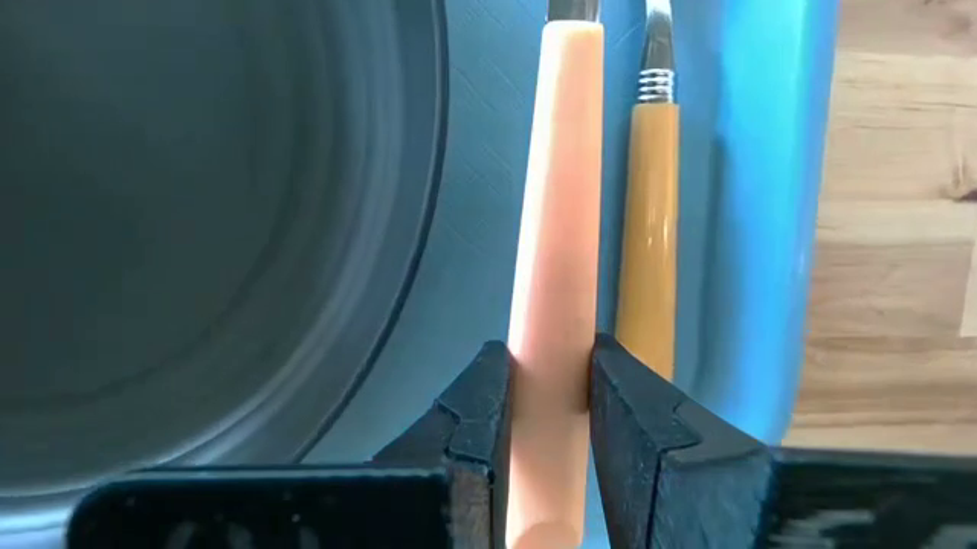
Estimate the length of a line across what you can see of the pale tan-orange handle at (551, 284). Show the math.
True size ≈ 1.6 cm
Endpoints: (514, 283), (595, 287)
Apparent size = √((595 − 514)² + (287 − 283)²) = 81 px
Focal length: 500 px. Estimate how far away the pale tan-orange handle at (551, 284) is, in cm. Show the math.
Depth = focal length × true size ÷ apparent size = 500 × 1.6 ÷ 81 = 9.9 cm
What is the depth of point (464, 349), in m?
0.155
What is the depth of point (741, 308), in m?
0.146
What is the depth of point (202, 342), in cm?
14.8
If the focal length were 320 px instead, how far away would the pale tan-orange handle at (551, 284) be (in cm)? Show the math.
Depth = focal length × true size ÷ apparent size = 320 × 1.6 ÷ 81 = 6.3 cm
